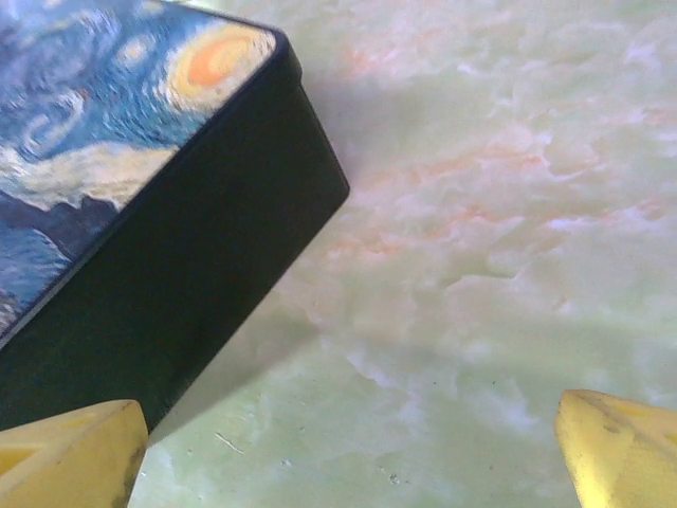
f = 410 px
find the forward offset of the painted box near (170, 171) from the fingertips along the approach axis
approximately 5.8cm

Please say if the painted box is on the left or right of the tool.
left

